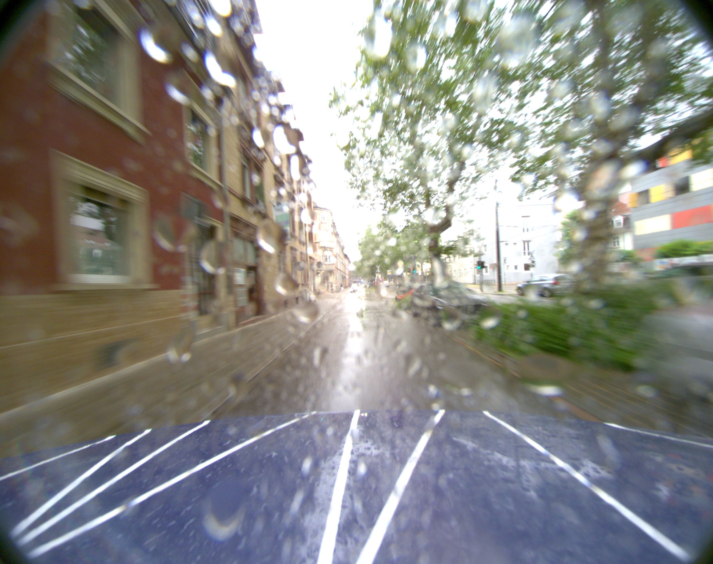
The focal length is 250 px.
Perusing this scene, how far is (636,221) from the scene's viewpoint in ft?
80.7

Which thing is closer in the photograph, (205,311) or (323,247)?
(205,311)

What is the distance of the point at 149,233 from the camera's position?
209 inches

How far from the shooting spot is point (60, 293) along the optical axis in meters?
3.70

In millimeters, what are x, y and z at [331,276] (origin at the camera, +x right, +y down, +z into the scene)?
(-4294, -1378, 40541)

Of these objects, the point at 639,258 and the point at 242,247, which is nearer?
the point at 242,247

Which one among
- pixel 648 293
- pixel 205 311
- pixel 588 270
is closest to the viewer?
pixel 588 270

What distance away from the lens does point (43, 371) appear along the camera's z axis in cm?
342

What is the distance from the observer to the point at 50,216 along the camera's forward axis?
142 inches

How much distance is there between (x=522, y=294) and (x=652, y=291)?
328 inches

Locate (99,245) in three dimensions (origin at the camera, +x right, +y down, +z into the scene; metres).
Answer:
(-5.04, -0.77, 4.90)

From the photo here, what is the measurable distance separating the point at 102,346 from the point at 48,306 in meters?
1.00

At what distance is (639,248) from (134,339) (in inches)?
1481

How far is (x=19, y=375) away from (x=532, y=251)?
5216 cm

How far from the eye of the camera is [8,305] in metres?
3.15

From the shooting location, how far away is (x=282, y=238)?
12.7m

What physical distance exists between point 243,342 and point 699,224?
3391 centimetres

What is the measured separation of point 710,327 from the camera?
12.0ft

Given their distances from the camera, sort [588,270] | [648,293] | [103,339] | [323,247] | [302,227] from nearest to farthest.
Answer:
[103,339] < [588,270] < [648,293] < [302,227] < [323,247]

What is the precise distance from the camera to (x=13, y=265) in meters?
3.21

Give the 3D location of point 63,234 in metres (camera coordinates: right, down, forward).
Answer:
(-4.45, -0.76, 3.79)

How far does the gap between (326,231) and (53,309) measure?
123 feet

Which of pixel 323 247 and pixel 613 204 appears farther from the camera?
pixel 613 204
